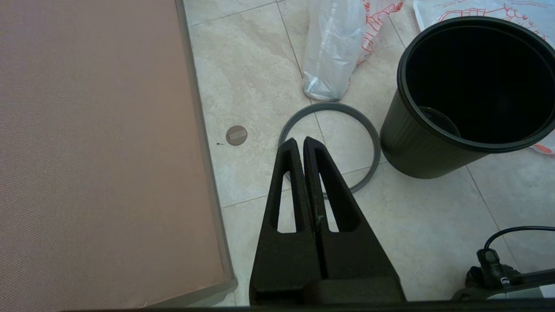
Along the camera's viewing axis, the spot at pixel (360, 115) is 28 inches out.
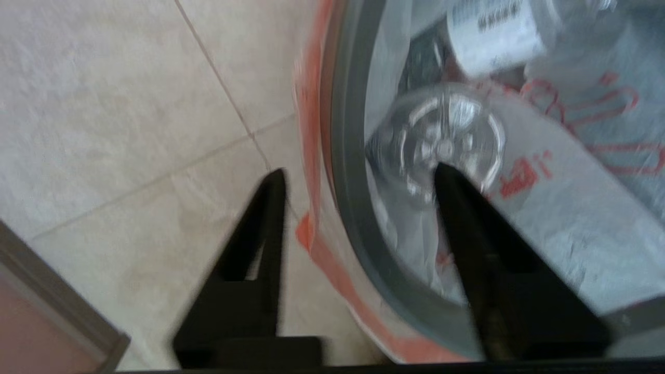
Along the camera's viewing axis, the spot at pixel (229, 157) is 15 inches out.
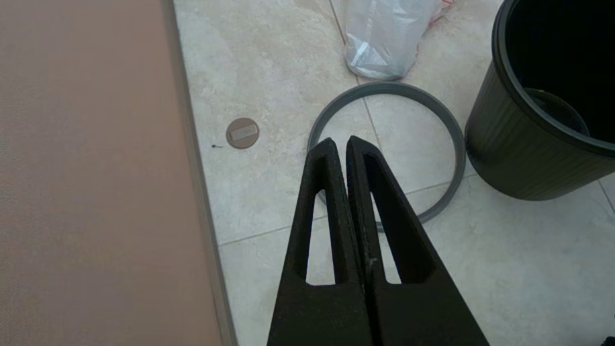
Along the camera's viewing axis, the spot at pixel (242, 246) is 26 inches out.
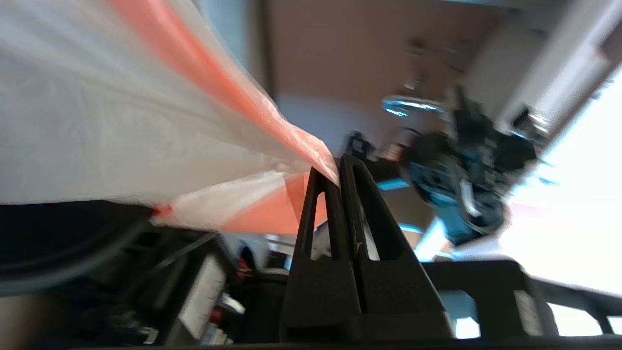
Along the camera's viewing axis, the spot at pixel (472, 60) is 39 inches out.
